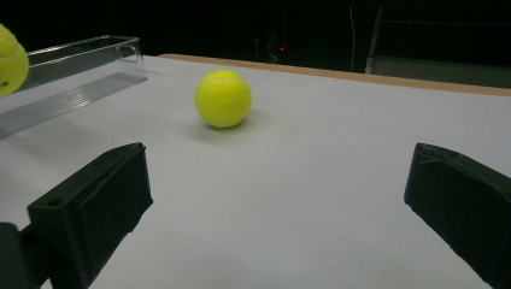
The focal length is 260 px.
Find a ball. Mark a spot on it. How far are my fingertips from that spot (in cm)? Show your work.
Where the fingertips would meet: pixel (275, 159), depth ≈ 11.2 cm
Ball: pixel (222, 90), depth ≈ 27.6 cm
Ahead = object depth - fingertip depth = 27.6 - 11.2 = 16.4 cm
Right of the fingertips ≈ -4.3 cm
Down from the fingertips ≈ -6.3 cm
Total distance = √(ahead² + right² + down²) = √(16.4² + (-4.3)² + (-6.3)²) = 18.1 cm
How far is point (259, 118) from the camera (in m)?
0.331
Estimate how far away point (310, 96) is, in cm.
38.0
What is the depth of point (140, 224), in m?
0.197
